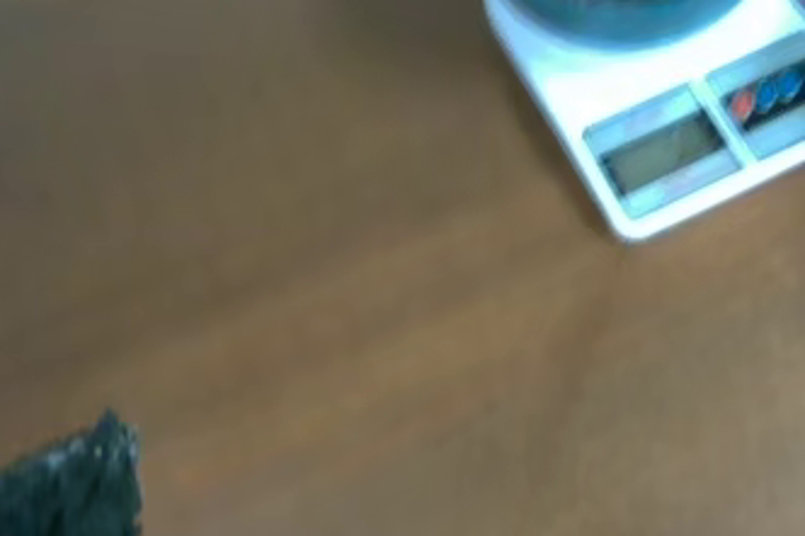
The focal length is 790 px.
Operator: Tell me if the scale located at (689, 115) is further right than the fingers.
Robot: Yes.
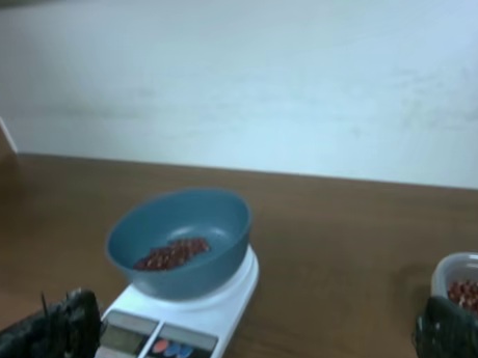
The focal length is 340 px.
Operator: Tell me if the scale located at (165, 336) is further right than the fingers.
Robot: No.
